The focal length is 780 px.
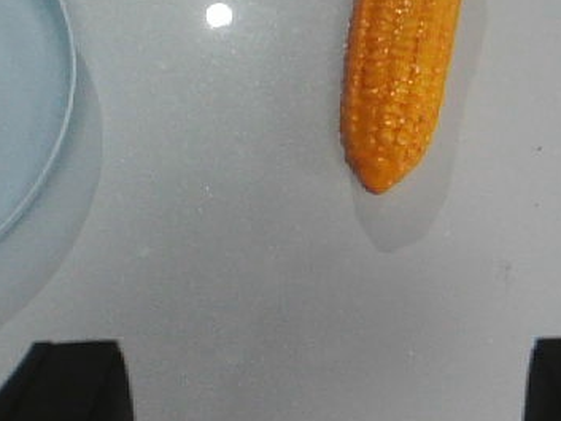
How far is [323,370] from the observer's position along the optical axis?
0.298 meters

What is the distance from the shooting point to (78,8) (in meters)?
0.352

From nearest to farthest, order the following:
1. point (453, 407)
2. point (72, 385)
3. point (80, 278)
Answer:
point (72, 385)
point (453, 407)
point (80, 278)

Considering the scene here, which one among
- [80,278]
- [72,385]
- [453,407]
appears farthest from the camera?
[80,278]

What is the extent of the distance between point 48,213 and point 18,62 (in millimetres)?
72

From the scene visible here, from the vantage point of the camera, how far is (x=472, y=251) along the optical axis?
0.309 meters

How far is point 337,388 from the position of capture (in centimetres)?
29.6

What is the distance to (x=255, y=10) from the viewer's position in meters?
0.347

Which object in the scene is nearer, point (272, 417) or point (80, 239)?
point (272, 417)

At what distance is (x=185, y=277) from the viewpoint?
0.312m

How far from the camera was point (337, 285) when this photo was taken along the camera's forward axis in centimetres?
30.8

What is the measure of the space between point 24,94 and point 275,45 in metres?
0.109

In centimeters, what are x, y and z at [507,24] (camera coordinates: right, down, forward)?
(10.0, -8.2, 33.9)

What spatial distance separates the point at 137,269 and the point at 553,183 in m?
0.172

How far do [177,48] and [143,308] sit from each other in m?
0.115

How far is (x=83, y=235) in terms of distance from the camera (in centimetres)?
31.9

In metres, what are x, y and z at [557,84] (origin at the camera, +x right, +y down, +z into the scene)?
(0.118, -0.053, 0.329)

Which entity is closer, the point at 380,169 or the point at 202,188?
the point at 380,169

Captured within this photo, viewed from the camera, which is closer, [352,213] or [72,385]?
[72,385]

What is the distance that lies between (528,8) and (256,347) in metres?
0.189

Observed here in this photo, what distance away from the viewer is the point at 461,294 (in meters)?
0.304

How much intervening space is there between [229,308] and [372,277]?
2.26 inches

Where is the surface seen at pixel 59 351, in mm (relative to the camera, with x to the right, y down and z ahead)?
(-29, 19, 106)
